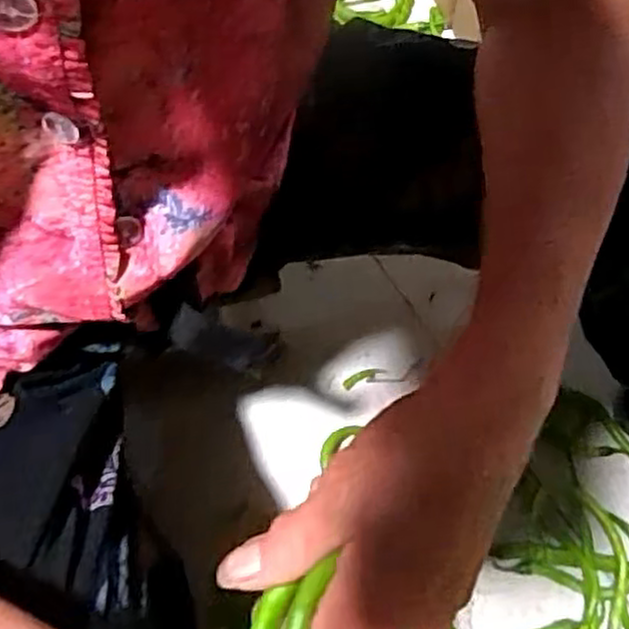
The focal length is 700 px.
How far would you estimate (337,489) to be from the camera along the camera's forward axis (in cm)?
29.1

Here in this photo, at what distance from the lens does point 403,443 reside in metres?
0.285

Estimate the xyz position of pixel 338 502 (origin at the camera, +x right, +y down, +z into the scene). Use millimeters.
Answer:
(12, 67, 290)

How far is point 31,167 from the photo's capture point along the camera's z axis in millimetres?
319

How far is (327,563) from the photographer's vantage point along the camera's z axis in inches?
11.80

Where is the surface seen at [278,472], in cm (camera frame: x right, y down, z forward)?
(-2.7, 13.6, 71.7)

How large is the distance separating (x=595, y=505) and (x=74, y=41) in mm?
624

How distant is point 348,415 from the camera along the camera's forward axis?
0.730 meters

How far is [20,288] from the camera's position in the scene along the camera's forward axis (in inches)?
14.46

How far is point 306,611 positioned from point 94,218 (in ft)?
0.610

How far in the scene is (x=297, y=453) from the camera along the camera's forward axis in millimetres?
721

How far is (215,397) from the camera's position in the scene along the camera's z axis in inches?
32.59

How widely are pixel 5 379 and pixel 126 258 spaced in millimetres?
99

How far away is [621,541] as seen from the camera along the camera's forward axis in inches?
26.58

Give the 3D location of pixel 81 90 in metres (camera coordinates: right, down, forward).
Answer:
(-0.083, -0.082, 0.254)
